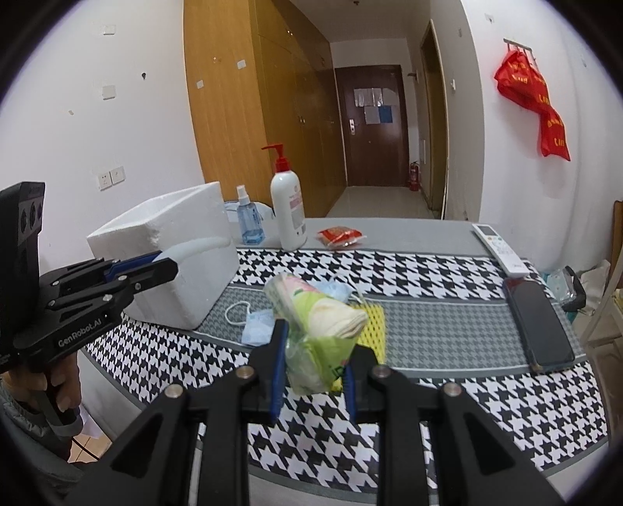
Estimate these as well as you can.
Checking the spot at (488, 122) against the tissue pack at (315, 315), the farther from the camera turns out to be the spot at (488, 122).
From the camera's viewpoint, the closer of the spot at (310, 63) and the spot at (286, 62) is the spot at (286, 62).
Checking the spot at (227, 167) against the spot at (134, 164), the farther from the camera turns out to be the spot at (227, 167).
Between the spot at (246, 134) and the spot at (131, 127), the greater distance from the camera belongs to the spot at (246, 134).
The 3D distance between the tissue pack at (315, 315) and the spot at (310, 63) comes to 2.863 m.
